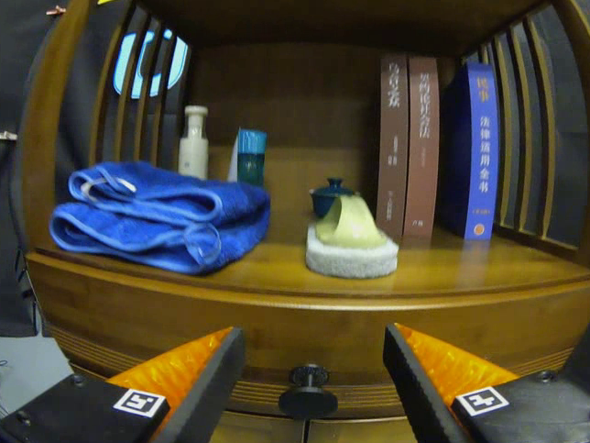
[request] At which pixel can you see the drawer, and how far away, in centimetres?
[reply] <309, 345>, 17 centimetres
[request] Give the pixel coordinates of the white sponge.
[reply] <352, 253>
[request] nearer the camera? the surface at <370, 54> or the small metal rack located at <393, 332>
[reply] Not found
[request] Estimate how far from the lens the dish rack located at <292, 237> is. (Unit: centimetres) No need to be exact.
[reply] No dish rack in this image
